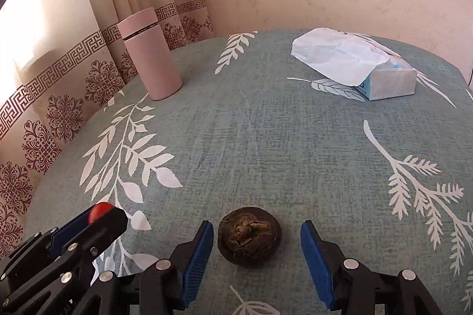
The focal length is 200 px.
Which half of the picture would contain the tissue pack, right or left, after a flip that keeps the left and right edges where they are?
1) right 2) left
1
If the tall pink flask started tipping sideways toward the dark brown round fruit at column 249, row 240, which side of the tall pink flask, left or right as the camera sees it, would need a brace?
1) right 2) left
1
If this image were projected onto a thin screen and watched from in front of the screen, would the tall pink flask appear to the left or right of the tissue pack?
1) right 2) left
2
In pixel coordinates where y counts downward from the top row, which of the tall pink flask or the dark brown round fruit at column 249, row 240 has the smaller y value?
1) the dark brown round fruit 2) the tall pink flask
2
If the two objects were slid sideways until they lined up along the camera's line of sight, which would be blocked from view, the dark brown round fruit at column 249, row 240 or the tissue pack?
1) the dark brown round fruit 2) the tissue pack
2
A scan reads the image's pixels row by row starting from the bottom. Which does it reach first, the dark brown round fruit at column 249, row 240 or the tissue pack?
1) the dark brown round fruit 2) the tissue pack
1
